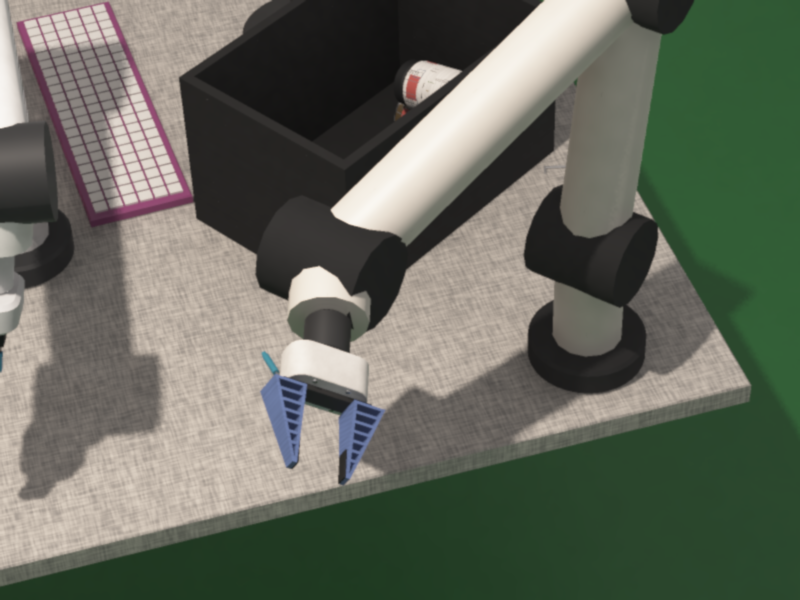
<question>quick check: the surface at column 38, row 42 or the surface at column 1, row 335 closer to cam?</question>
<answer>the surface at column 1, row 335</answer>
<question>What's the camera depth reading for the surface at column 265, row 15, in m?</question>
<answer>approx. 2.9 m</answer>
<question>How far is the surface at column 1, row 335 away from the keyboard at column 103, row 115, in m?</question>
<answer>approx. 0.6 m</answer>
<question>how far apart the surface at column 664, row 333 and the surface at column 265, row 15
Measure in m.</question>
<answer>approx. 0.8 m</answer>
